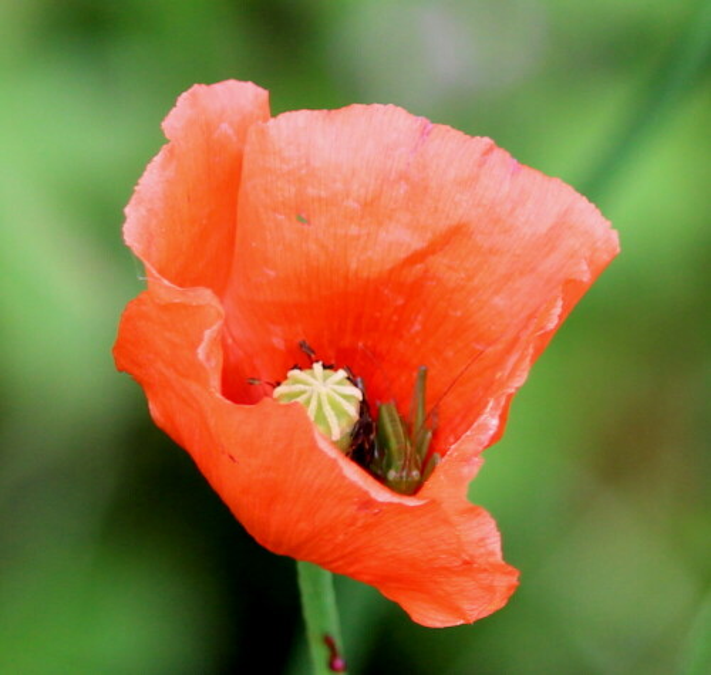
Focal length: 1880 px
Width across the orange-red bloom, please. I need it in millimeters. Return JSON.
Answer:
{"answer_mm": 52}
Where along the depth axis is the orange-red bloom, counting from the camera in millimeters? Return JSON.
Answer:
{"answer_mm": 209}
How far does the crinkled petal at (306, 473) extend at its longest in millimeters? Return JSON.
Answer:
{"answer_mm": 43}
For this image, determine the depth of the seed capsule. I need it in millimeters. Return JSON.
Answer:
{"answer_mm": 203}
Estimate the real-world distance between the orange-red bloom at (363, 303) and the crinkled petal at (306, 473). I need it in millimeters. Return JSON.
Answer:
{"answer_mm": 42}
